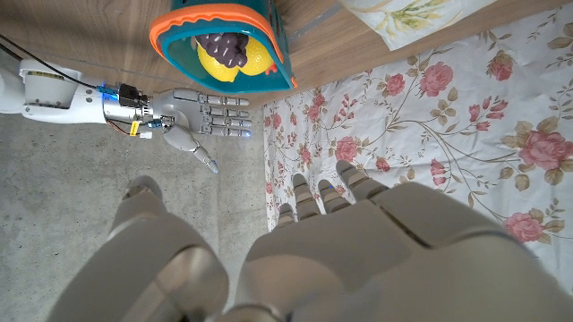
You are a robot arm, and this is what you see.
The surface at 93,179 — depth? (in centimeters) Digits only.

69.9

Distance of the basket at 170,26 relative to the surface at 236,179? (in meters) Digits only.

0.859

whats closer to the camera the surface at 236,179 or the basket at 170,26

basket at 170,26

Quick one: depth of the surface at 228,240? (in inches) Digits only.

40.6

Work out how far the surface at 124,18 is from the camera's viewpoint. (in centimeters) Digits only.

35.1

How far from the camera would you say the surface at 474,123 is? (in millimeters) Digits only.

400

